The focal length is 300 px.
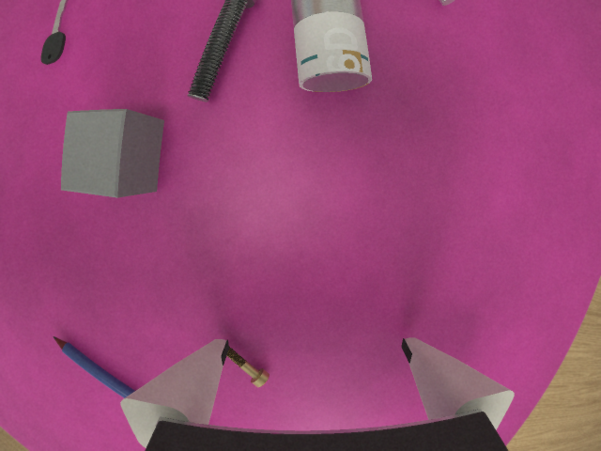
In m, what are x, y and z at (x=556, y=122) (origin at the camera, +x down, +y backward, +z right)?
(-0.065, -0.135, 0.161)

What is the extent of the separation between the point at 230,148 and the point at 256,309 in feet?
0.29

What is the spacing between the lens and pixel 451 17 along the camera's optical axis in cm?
13.0

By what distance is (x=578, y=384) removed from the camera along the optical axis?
102.4cm

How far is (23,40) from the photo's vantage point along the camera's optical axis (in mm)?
139

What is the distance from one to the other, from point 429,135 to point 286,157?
0.246 feet

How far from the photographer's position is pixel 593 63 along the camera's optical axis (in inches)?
4.86

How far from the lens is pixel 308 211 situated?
153mm

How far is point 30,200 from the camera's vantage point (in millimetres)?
161

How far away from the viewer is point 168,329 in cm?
17.0

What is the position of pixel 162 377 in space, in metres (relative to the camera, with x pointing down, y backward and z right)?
(0.063, -0.107, -0.057)

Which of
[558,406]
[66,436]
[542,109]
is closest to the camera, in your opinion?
[542,109]

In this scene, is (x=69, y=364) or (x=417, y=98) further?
(x=69, y=364)

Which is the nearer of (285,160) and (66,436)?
(285,160)

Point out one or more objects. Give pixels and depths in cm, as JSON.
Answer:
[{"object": "bolt", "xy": [252, 370], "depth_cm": 16.3}, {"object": "battery", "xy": [331, 45], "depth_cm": 10.8}, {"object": "key", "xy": [54, 39], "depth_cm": 13.7}, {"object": "pen", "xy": [94, 369], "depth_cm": 17.2}, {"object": "block", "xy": [111, 152], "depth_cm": 11.3}]

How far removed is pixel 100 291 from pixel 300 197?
5.75 inches

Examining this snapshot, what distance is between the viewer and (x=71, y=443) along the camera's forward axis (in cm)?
21.0

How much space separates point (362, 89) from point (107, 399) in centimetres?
29.0
